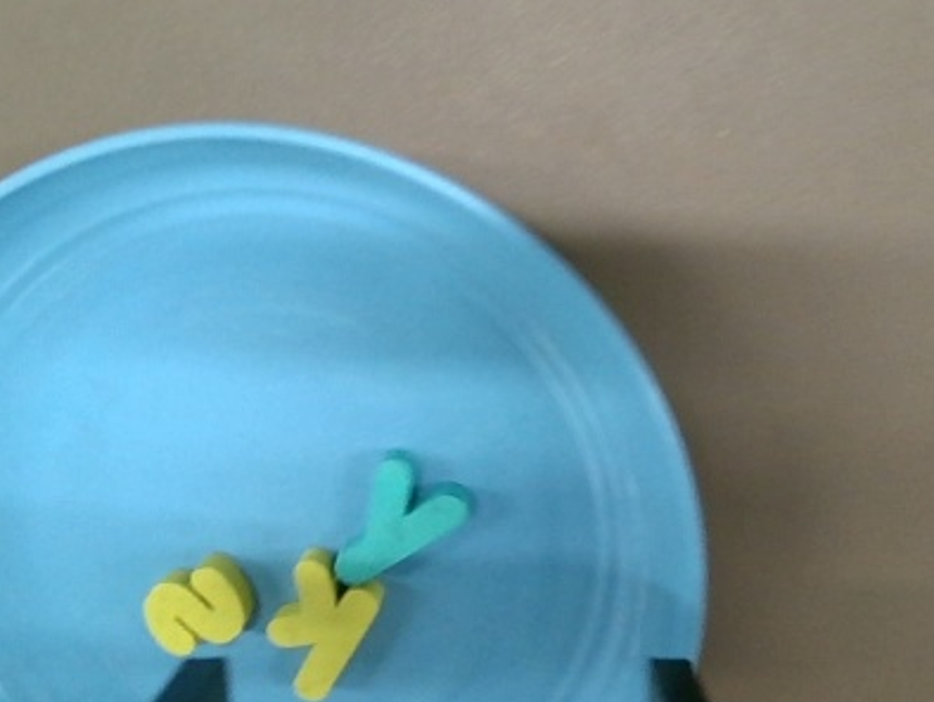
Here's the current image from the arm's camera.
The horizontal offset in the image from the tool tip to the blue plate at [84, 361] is 8.4 centimeters left.
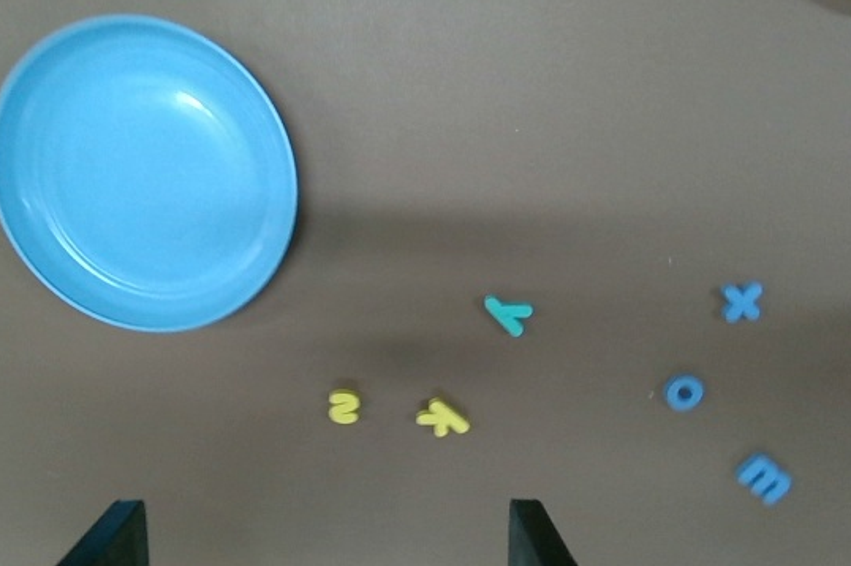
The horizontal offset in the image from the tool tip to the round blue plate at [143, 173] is 13.8 centimeters left.
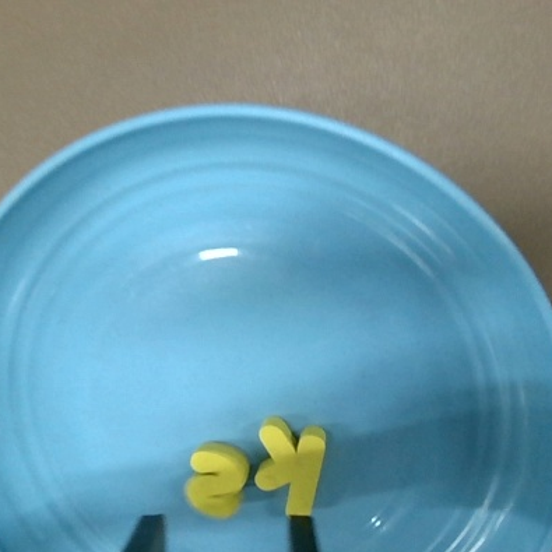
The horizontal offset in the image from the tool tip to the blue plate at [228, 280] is 0.1 centimeters right.
